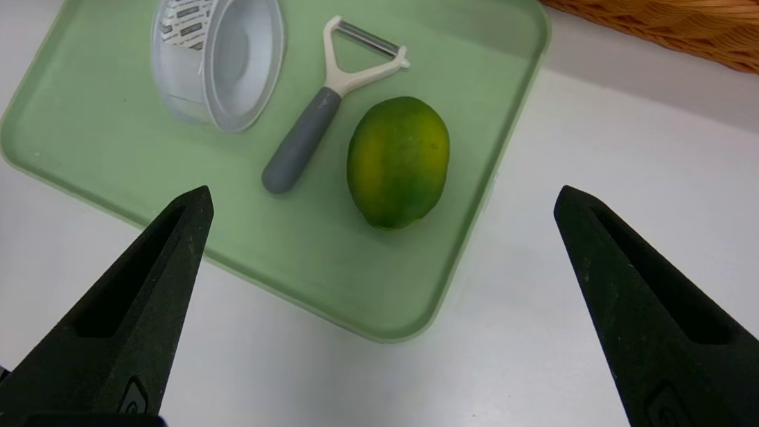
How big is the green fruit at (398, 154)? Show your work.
Physical size ~ 7.9 cm
Endpoints: (398, 98), (398, 229)
Size in pixels = 229 - 98 = 131 px
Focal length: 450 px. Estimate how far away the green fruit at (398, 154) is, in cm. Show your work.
Distance from the camera = focal length * physical size / size in pixels = 450 * 7.9 / 131 = 27.1 cm
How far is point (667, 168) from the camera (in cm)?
29.9
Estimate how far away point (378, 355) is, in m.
0.305
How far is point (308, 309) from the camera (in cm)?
31.6
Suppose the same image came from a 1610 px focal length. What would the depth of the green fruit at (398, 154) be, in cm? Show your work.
Distance from the camera = focal length * physical size / size in pixels = 1610 * 7.9 / 131 = 97.1 cm
